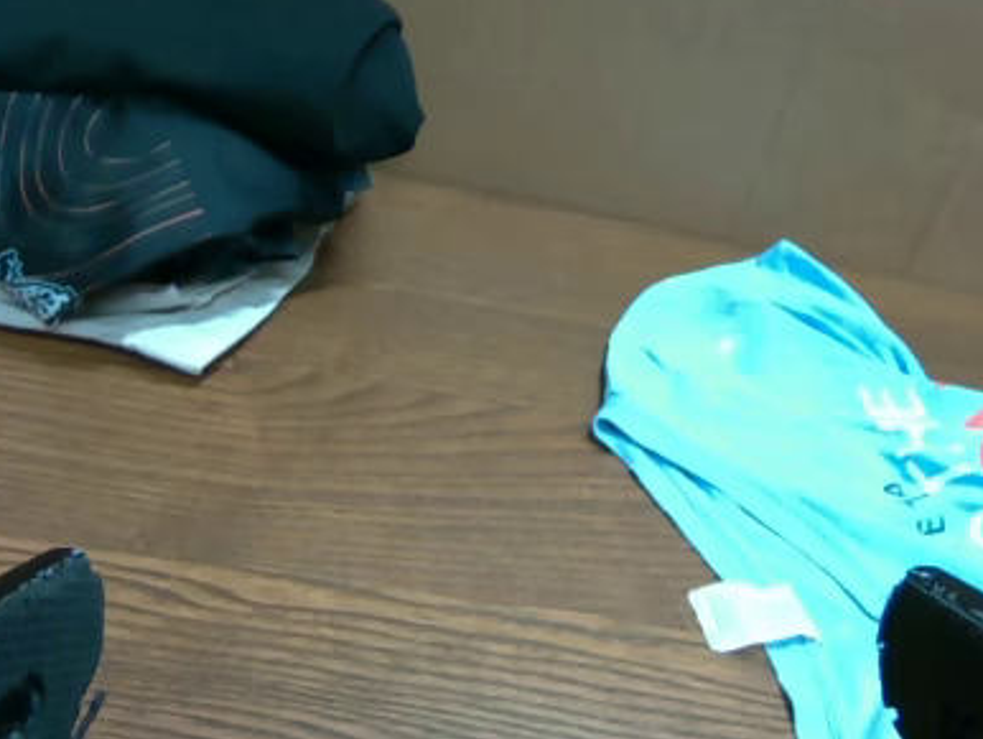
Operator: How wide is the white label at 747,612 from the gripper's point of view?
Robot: The white label at 747,612: about 1.0 inches.
